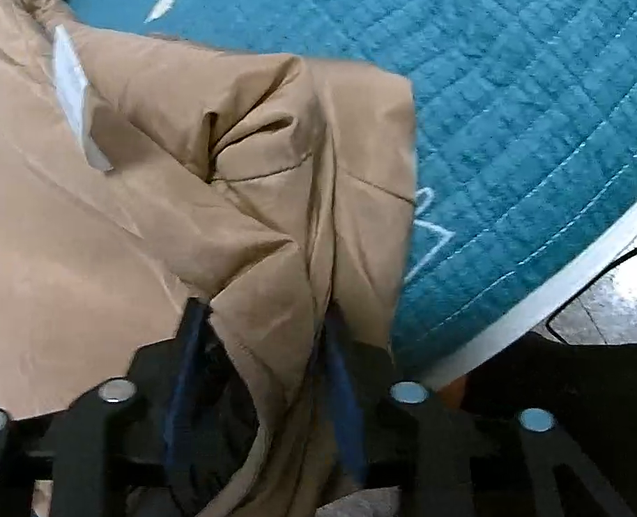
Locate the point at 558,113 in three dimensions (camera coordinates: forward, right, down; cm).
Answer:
(15.7, 10.5, -5.8)

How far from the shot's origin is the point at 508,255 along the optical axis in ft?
0.54

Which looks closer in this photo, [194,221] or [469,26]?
[194,221]

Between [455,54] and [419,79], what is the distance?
0.074 feet

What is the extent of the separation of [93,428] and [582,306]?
0.71 metres

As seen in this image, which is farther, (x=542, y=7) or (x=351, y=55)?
(x=351, y=55)

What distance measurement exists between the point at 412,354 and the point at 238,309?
103mm

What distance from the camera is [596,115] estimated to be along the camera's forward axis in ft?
0.49

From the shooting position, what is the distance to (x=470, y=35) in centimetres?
18.2

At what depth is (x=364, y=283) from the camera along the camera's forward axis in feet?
0.37

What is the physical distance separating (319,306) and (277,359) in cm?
1.7

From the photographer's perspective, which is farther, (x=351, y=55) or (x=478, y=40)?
(x=351, y=55)

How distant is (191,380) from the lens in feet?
0.28

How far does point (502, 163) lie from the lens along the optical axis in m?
0.17

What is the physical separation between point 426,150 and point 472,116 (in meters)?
0.03

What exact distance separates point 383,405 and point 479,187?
0.12m

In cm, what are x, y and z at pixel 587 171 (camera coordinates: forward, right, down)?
(15.0, 11.2, -3.1)

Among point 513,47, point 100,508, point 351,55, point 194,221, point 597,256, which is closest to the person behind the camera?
point 100,508

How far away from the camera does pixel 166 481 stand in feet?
0.21

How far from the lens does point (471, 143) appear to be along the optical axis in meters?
0.18

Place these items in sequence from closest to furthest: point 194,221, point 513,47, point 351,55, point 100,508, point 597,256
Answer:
1. point 100,508
2. point 194,221
3. point 597,256
4. point 513,47
5. point 351,55

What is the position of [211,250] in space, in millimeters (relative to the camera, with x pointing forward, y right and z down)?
(95, -24, -2)

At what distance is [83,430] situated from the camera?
0.06 metres
